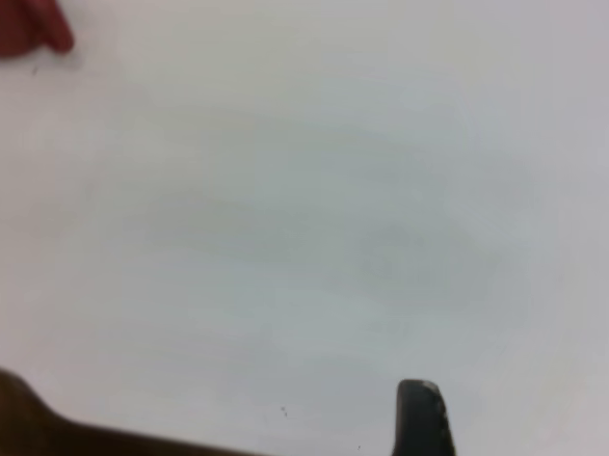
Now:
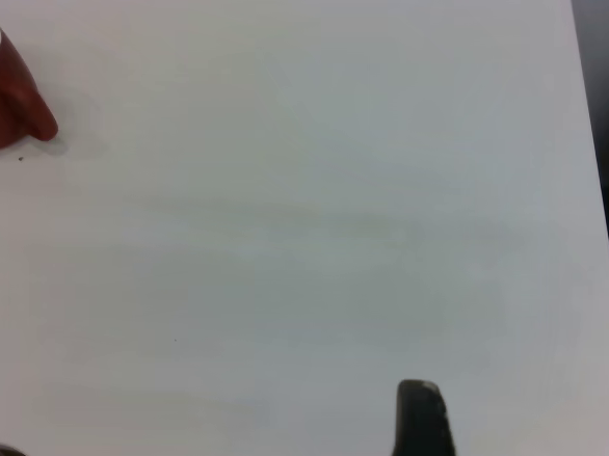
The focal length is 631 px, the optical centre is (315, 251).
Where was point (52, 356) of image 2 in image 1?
[57, 281]
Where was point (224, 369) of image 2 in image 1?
[230, 311]
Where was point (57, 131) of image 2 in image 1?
[74, 42]
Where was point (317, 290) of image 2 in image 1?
[331, 240]
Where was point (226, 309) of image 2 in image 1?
[236, 250]
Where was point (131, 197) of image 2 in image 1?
[147, 123]
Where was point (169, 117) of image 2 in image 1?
[193, 40]
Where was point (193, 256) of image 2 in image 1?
[207, 192]
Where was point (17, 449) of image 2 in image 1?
[16, 373]
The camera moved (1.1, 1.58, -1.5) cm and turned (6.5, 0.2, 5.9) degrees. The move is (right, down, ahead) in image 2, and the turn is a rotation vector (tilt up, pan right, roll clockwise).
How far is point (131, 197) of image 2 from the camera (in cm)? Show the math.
Same point in image 1: (147, 123)
Lens distortion: small
With the camera's turn undone = (147, 123) rotated by (-6.5, -0.2, -5.9) degrees = (139, 214)
Parallax in y = 214 - 197 = 17 px
Pixels from centre = 214 - 251 = -37 px
Depth = (focal length * move down - pixels from centre * move ahead) / parallax = (631 * 1.58 - (-37) * (-1.5)) / 17 = (996.98 - 55.5) / 17 = 941.48 / 17 = 55.4 cm
